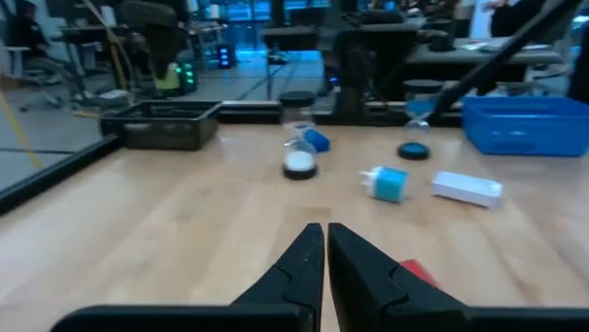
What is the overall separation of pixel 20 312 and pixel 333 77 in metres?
0.530

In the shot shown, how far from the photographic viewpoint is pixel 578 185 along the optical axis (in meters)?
0.373

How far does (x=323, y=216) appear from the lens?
333 millimetres

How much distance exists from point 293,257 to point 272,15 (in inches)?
42.00

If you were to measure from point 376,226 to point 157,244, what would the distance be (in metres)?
0.203

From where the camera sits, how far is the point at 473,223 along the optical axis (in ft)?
1.026

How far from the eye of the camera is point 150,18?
39.1 cm

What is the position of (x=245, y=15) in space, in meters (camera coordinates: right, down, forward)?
(-0.673, -2.056, 4.623)

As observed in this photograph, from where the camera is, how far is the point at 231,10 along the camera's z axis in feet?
15.102

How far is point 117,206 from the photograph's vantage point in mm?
363

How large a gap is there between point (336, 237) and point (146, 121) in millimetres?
470

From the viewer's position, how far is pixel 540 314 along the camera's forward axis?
0.035m

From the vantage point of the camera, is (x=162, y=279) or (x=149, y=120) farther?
(x=149, y=120)

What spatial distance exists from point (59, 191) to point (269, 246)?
11.48 inches

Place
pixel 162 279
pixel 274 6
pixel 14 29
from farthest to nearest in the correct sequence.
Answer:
pixel 14 29, pixel 274 6, pixel 162 279

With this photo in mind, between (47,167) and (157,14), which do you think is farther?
(47,167)

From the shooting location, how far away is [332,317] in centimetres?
21.9

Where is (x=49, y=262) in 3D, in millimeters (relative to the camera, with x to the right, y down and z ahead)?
(-210, 83, 279)

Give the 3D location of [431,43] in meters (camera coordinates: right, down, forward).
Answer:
(0.391, -0.347, 0.960)

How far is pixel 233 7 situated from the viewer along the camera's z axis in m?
4.585

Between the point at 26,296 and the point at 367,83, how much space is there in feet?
1.748

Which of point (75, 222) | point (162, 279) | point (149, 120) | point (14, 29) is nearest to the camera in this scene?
point (162, 279)

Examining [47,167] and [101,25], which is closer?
[47,167]
